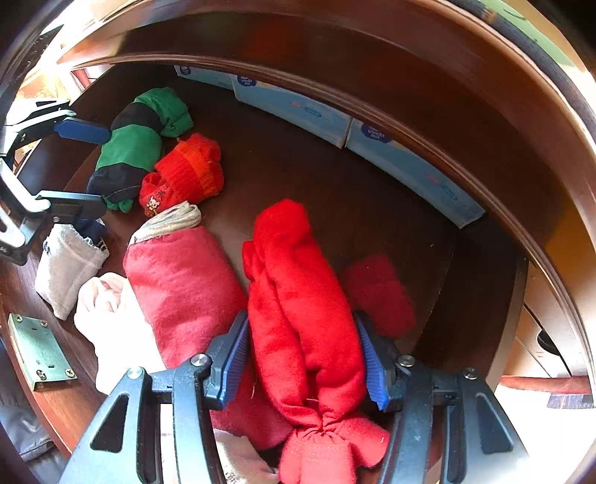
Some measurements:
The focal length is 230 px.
Camera distance of pixel x=300, y=175? I need it in millimeters. Reply in plain English. Estimated at 189 millimeters.
Tell me the distance from the viewpoint to pixel x=113, y=349. I need it in millimeters. Reply in plain English. Pixel x=113, y=349 sits about 126 millimeters away.
Identify whichever of pixel x=325, y=193 and pixel x=357, y=368 lies farther from the camera. Reply in plain English. Pixel x=325, y=193 is further.
Can you estimate how far pixel x=325, y=193 is from pixel x=357, y=368? I need it in millimeters. Reply in plain English. Around 144 millimeters, point to point.
